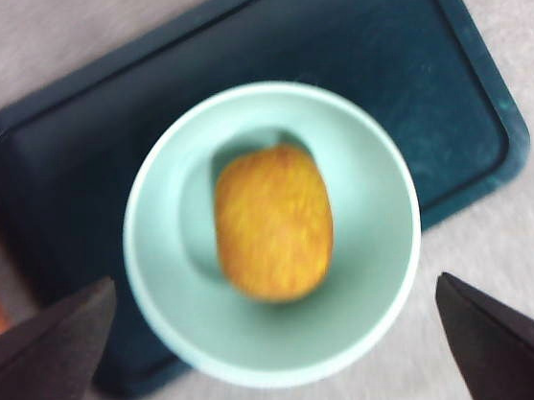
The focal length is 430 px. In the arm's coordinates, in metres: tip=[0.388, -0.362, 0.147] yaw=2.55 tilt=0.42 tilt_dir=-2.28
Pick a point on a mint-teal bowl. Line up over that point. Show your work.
Mint-teal bowl: at (385, 269)
Spot straight below the gripper: (272, 260)
Offset right in the image ≈ 0.050 m
Offset up in the image ≈ -0.005 m
Image right, in the arm's axes = (cos(yaw), sin(yaw)) = (cos(2.55), sin(2.55)) = (-0.830, 0.558)
Image up, in the arm's axes = (-sin(yaw), cos(yaw)) = (-0.558, -0.830)
Move = offset right × image right + offset up × image up = 0.050 × (-0.830, 0.558) + (-0.005) × (-0.558, -0.830) = (-0.039, 0.032) m
Target = tip + move = (0.388, -0.362) + (-0.039, 0.032) = (0.349, -0.330) m
Distance to move = √((-0.039)² + 0.032²) = 0.050 m
Lined up to begin with (within 0.02 m)? 0.050 ≥ 0.02, so no
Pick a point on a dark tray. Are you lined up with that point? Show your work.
Dark tray: at (414, 66)
Spot straight below the gripper: (272, 260)
Offset right in the image ≈ 0.078 m
Offset up in the image ≈ 0.098 m
Image right, in the arm's axes = (cos(yaw), sin(yaw)) = (cos(2.55), sin(2.55)) = (-0.830, 0.558)
Image up, in the arm's axes = (-sin(yaw), cos(yaw)) = (-0.558, -0.830)
Move = offset right × image right + offset up × image up = 0.078 × (-0.830, 0.558) + 0.098 × (-0.558, -0.830) = (-0.119, -0.038) m
Target = tip + move = (0.388, -0.362) + (-0.119, -0.038) = (0.269, -0.400) m
Distance to move = √((-0.119)² + (-0.038)²) = 0.125 m
Lined up (within 0.02 m)? 0.125 ≥ 0.02, so no
